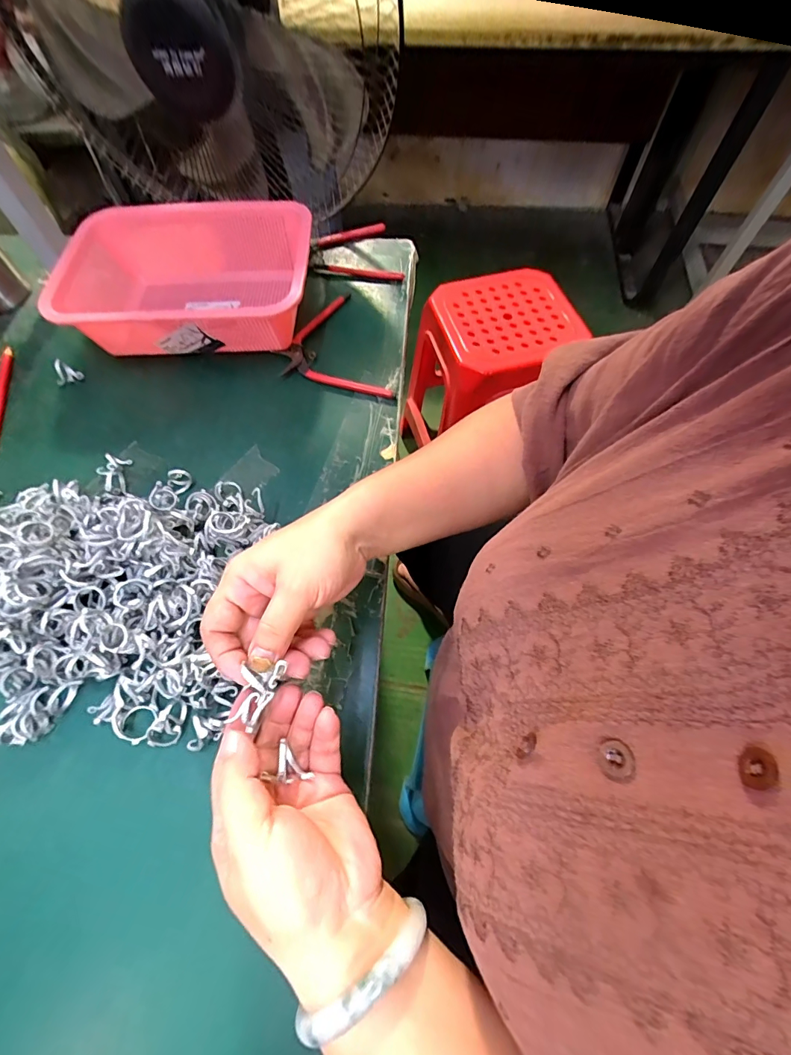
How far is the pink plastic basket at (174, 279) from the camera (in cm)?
48.4
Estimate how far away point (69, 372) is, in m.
0.46
